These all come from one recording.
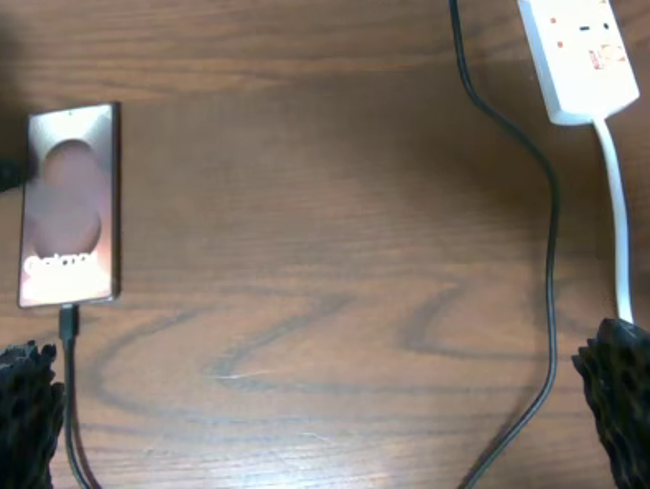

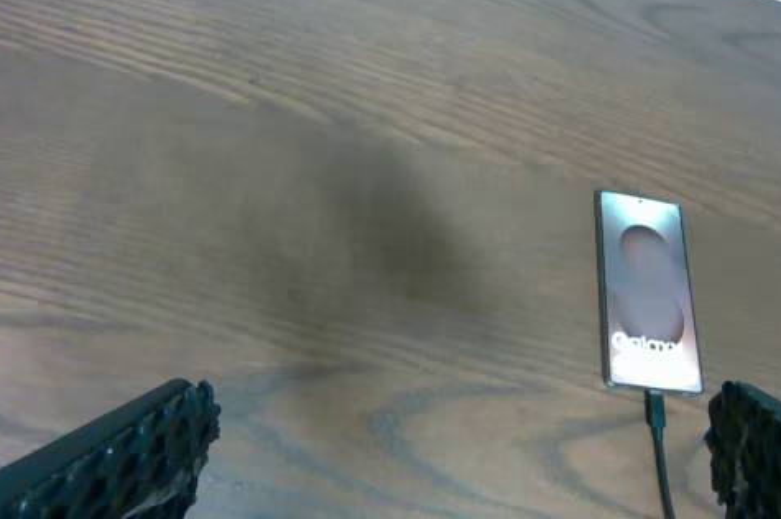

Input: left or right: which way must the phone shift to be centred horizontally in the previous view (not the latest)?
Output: Right
